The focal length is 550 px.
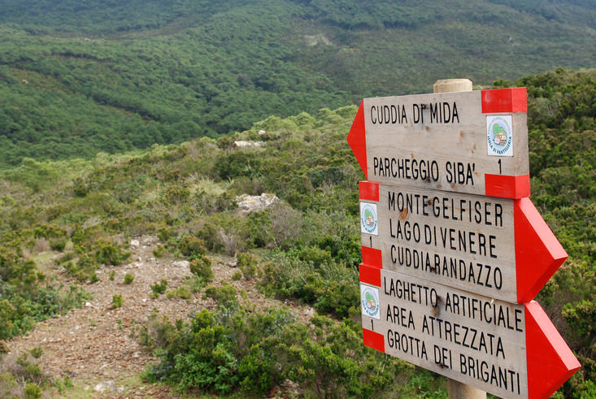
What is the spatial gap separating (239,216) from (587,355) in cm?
602

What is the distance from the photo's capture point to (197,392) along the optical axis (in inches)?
158

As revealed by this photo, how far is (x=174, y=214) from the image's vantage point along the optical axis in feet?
29.7

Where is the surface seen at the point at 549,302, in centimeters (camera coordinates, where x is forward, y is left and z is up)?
(397, -183, -75)

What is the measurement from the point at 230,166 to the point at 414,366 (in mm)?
9507

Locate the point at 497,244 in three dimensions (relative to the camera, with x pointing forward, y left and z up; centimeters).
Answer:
(170, -62, -14)

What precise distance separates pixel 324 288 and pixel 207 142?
1452cm

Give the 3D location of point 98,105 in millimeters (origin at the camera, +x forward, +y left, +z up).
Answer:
(55010, 19868, 9445)

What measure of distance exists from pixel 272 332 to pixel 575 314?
2155mm

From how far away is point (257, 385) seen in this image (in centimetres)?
390

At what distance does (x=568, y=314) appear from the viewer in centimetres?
347

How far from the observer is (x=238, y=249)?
7.44 metres

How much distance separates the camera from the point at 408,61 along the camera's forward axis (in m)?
62.2

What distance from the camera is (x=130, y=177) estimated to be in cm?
1402

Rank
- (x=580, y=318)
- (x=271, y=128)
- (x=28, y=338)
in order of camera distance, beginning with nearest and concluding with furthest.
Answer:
(x=580, y=318), (x=28, y=338), (x=271, y=128)

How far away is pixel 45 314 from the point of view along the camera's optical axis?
5631 millimetres

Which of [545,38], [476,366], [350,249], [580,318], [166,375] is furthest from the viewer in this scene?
[545,38]

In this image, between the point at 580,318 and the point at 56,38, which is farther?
the point at 56,38

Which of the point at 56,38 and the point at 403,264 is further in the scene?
the point at 56,38

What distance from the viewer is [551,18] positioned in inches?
2985

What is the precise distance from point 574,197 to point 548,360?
19.9ft

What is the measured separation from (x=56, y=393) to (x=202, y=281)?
2.11 m

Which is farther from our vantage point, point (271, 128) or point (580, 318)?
point (271, 128)
